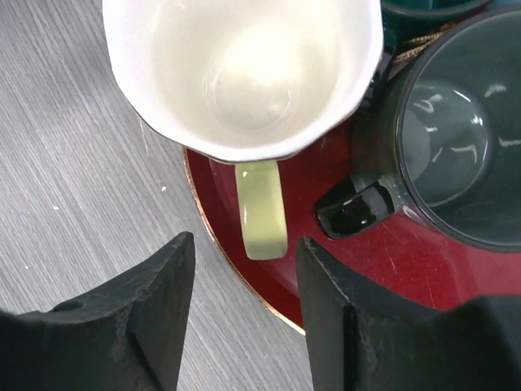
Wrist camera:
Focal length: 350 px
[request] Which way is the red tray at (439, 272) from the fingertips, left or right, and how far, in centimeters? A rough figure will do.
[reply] 12 cm to the right, approximately.
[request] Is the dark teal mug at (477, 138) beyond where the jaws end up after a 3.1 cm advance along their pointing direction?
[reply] Yes
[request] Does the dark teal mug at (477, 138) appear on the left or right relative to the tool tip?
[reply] Right, I think.
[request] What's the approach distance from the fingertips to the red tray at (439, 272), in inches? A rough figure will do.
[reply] 1 in.
